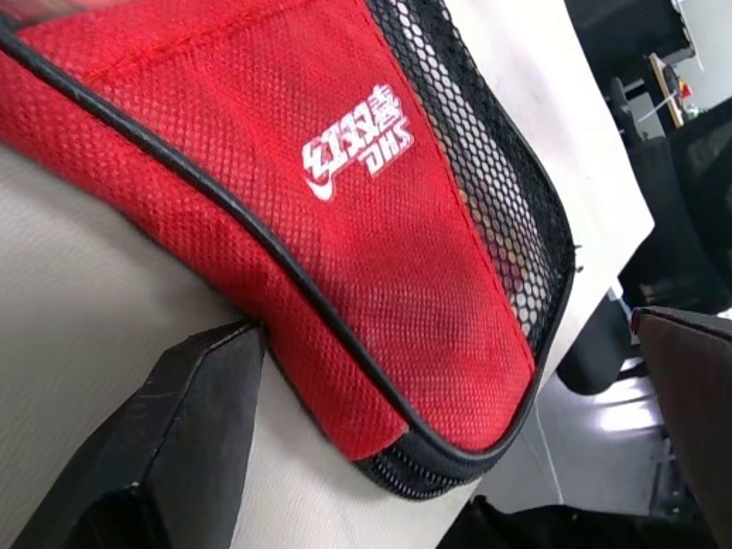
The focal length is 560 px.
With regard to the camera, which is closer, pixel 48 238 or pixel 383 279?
pixel 48 238

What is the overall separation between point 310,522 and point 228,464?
35 mm

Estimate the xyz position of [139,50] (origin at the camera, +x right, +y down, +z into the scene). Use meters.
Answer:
(-0.036, -0.036, 0.089)

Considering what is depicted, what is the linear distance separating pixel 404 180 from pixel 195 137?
62mm

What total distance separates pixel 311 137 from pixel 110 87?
4.3cm

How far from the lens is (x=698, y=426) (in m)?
0.081

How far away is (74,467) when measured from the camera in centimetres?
6.1

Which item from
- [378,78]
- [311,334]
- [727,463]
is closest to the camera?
[727,463]

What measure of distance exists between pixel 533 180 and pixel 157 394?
172 mm

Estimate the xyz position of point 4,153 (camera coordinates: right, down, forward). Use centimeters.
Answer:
(-5.3, -1.8, 8.4)

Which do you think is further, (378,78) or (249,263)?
(378,78)

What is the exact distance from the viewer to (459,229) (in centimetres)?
15.7

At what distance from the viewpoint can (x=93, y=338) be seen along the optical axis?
0.089 m

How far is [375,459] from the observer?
116 mm

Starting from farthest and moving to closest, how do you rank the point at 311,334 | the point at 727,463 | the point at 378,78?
the point at 378,78, the point at 311,334, the point at 727,463

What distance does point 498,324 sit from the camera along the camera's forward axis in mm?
157

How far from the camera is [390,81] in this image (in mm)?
152

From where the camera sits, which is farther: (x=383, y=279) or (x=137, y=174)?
(x=383, y=279)

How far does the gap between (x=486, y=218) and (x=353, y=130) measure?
0.066m

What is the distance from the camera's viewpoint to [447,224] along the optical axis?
0.500 feet

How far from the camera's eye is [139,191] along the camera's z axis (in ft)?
0.286

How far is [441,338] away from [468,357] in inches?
0.45

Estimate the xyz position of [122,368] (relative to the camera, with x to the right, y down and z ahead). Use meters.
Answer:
(-0.039, 0.015, 0.091)
